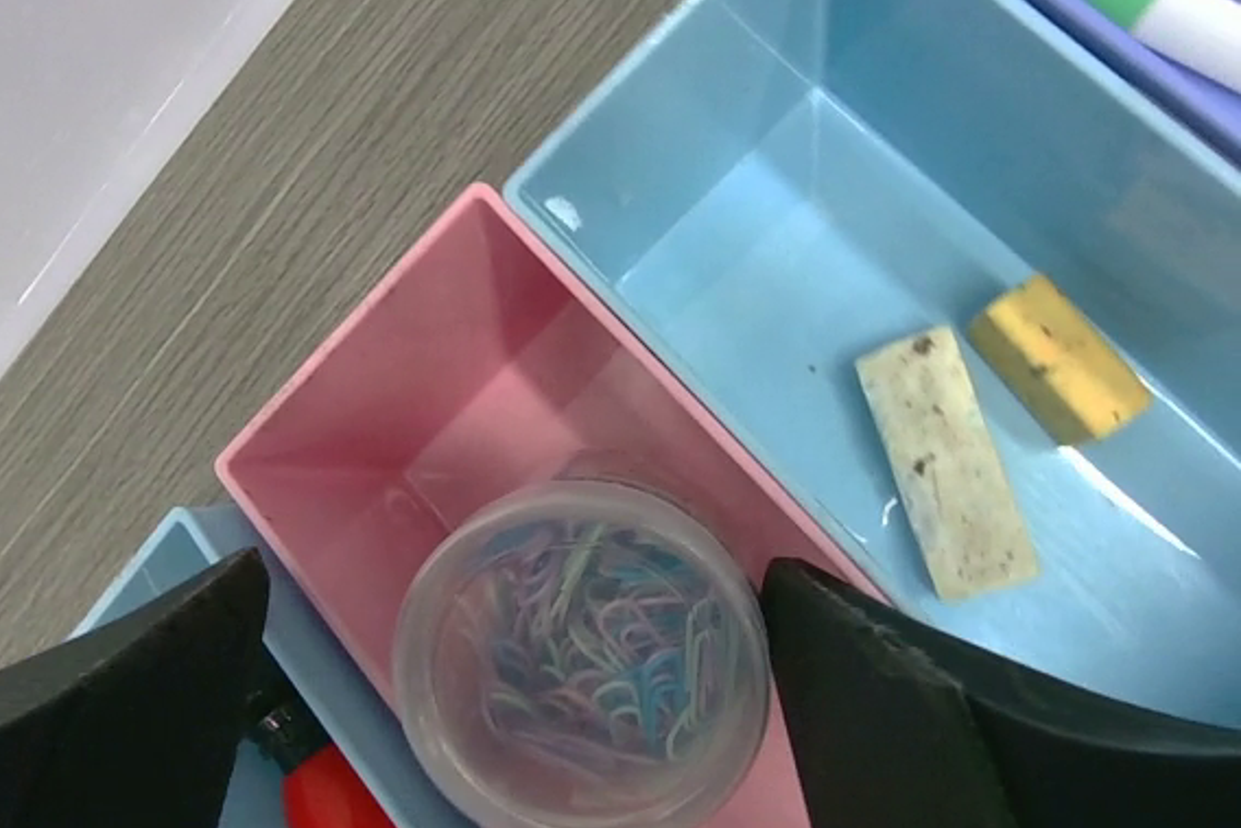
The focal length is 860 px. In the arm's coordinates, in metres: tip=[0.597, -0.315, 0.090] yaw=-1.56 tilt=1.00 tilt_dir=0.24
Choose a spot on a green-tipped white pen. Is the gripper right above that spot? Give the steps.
Green-tipped white pen: at (1185, 20)
Where the gripper would land: (524, 573)
Gap right in the picture ~ 0.122 m
Gap up in the picture ~ 0.110 m
Picture right, in the arm's axes = (cos(yaw), sin(yaw)) = (cos(-1.56), sin(-1.56)) = (0.011, -1.000)
Picture up, in the arm's axes = (-sin(yaw), cos(yaw)) = (1.000, 0.011)
Move = gap right * picture right + gap up * picture up = 0.122 * (0.011, -1.000) + 0.110 * (1.000, 0.011) = (0.111, -0.121) m
New position = tip + move = (0.597, -0.315) + (0.111, -0.121) = (0.708, -0.436) m
Distance to move = sqrt(0.111**2 + (-0.121)**2) = 0.164 m
Lined up (within 0.02 m)? 0.164 >= 0.02, so no
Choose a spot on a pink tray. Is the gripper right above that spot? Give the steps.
Pink tray: at (481, 365)
Where the gripper would land: (524, 573)
Gap right in the picture ~ -0.025 m
Gap up in the picture ~ 0.046 m
Picture right, in the arm's axes = (cos(yaw), sin(yaw)) = (cos(-1.56), sin(-1.56)) = (0.011, -1.000)
Picture up, in the arm's axes = (-sin(yaw), cos(yaw)) = (1.000, 0.011)
Move = gap right * picture right + gap up * picture up = -0.025 * (0.011, -1.000) + 0.046 * (1.000, 0.011) = (0.046, 0.026) m
New position = tip + move = (0.597, -0.315) + (0.046, 0.026) = (0.643, -0.289) m
Distance to move = sqrt(0.046**2 + 0.026**2) = 0.053 m
Lined up (within 0.02 m)? 0.053 >= 0.02, so no
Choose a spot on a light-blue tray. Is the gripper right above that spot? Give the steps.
Light-blue tray: at (855, 140)
Where the gripper would land: (524, 573)
Gap right in the picture ~ 0.059 m
Gap up in the picture ~ 0.095 m
Picture right, in the arm's axes = (cos(yaw), sin(yaw)) = (cos(-1.56), sin(-1.56)) = (0.011, -1.000)
Picture up, in the arm's axes = (-sin(yaw), cos(yaw)) = (1.000, 0.011)
Move = gap right * picture right + gap up * picture up = 0.059 * (0.011, -1.000) + 0.095 * (1.000, 0.011) = (0.096, -0.058) m
New position = tip + move = (0.597, -0.315) + (0.096, -0.058) = (0.693, -0.373) m
Distance to move = sqrt(0.096**2 + (-0.058)**2) = 0.112 m
Lined up (within 0.02 m)? 0.112 >= 0.02, so no
